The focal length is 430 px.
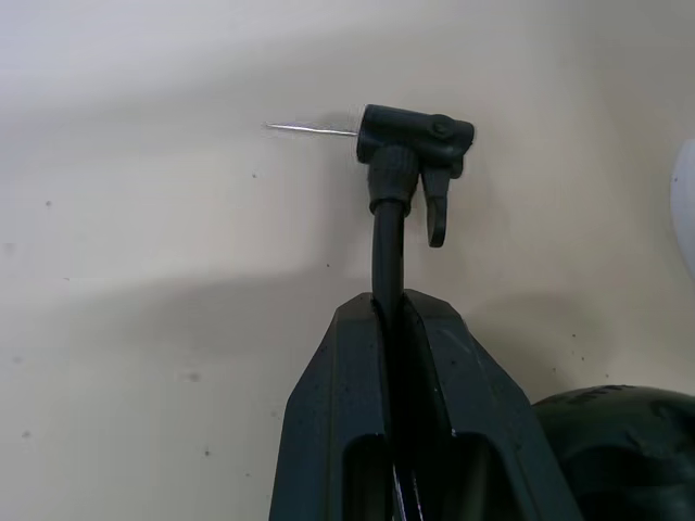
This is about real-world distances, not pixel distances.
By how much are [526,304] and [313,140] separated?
7.4 centimetres

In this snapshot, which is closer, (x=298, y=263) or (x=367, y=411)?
(x=367, y=411)

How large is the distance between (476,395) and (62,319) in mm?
95

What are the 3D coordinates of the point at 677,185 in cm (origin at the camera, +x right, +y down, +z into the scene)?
(9.9, -2.2, 12.7)

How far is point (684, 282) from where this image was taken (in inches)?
4.59

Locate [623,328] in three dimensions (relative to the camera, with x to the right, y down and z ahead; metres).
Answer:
(0.072, 0.018, 0.110)

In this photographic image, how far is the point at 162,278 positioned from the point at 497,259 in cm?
8.7

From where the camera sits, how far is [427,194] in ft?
0.35

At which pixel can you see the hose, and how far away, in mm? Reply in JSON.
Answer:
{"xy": [384, 254], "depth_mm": 95}

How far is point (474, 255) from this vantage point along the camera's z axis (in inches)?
4.50

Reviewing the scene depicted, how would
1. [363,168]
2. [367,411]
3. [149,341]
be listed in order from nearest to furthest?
1. [367,411]
2. [149,341]
3. [363,168]

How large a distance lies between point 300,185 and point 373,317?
0.05m

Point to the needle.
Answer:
(312, 129)

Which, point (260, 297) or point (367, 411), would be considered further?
point (260, 297)

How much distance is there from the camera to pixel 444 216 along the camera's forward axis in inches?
4.11

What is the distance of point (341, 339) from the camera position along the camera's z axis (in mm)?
73

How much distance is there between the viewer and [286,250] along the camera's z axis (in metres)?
0.11

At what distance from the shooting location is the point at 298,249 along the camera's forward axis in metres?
0.11

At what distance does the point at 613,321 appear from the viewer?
4.33 inches
